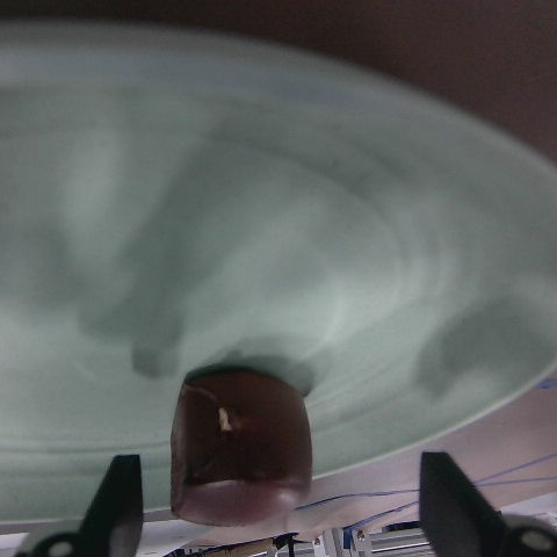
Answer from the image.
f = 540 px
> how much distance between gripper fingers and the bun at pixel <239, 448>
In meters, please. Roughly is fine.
0.03
